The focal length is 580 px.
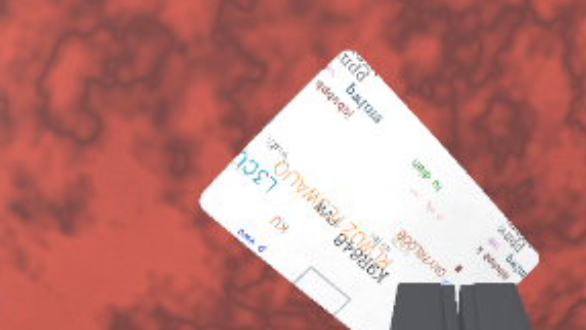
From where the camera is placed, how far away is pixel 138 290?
0.151 metres

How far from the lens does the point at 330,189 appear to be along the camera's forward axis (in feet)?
0.481

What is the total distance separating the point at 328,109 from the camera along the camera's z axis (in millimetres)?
141

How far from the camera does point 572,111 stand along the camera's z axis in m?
0.146

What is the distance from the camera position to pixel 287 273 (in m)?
0.152

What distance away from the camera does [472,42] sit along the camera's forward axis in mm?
139

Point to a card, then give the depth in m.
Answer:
(361, 201), 0.148 m

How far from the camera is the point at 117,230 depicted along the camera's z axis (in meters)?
0.146
